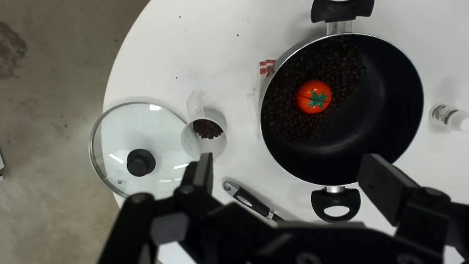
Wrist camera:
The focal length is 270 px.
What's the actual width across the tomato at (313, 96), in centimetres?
6.3 cm.

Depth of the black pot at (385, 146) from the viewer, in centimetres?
44.3 cm.

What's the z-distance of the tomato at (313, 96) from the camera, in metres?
0.495 m.

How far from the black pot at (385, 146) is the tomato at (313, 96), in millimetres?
146 mm.

